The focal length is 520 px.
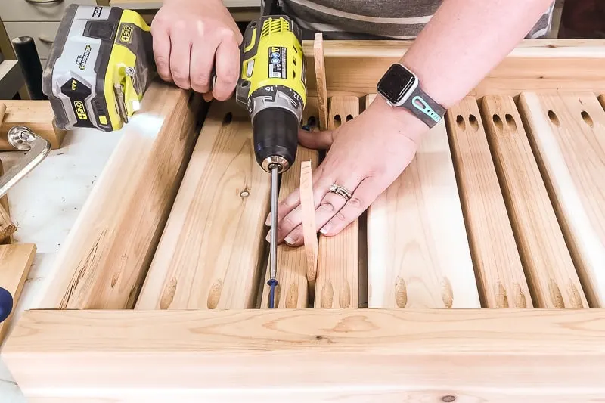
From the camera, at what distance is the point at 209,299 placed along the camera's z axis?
0.60 metres

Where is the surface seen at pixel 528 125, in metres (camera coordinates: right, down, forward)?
(0.36, -0.12, 0.84)

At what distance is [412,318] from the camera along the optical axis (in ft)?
1.56

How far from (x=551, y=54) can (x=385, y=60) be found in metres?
0.27

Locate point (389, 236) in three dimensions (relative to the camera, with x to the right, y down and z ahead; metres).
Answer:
(0.11, 0.04, 0.67)

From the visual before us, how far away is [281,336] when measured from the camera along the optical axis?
465 millimetres

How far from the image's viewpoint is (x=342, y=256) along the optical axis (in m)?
0.65

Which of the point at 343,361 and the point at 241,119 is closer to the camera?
the point at 343,361

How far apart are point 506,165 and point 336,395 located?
430mm

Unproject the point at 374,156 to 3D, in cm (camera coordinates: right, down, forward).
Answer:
(10, -6, 71)

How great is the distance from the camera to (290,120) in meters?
0.74

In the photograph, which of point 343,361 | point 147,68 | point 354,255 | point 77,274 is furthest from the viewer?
point 147,68

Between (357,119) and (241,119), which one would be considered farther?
(241,119)

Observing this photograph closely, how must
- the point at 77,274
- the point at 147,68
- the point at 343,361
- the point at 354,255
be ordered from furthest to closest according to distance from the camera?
the point at 147,68 > the point at 354,255 > the point at 77,274 > the point at 343,361

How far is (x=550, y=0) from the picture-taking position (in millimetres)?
657

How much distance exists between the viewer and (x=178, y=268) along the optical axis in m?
0.63

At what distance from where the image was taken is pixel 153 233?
70 cm

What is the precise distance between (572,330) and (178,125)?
0.60 metres

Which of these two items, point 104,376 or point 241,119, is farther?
point 241,119

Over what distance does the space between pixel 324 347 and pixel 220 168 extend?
40 cm

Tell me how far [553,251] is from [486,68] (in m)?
0.25

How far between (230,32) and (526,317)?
1.92 feet

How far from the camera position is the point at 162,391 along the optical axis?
0.51m
